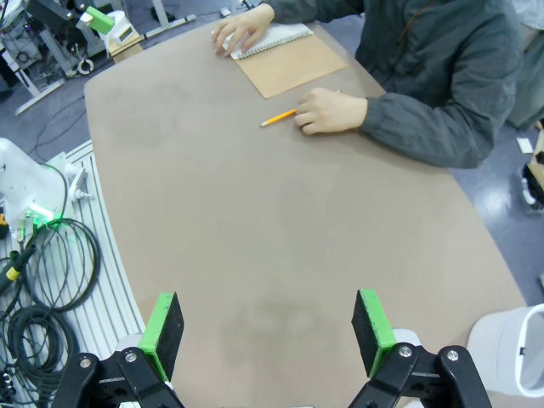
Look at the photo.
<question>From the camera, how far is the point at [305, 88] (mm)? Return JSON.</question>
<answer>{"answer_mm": 591}</answer>
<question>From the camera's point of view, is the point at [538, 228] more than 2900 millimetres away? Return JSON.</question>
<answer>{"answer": false}</answer>
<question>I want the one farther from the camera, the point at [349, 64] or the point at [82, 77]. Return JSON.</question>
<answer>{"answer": "point at [82, 77]"}</answer>
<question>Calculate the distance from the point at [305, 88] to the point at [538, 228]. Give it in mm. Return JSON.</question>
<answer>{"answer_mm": 1778}</answer>
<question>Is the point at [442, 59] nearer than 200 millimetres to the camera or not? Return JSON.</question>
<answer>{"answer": false}</answer>
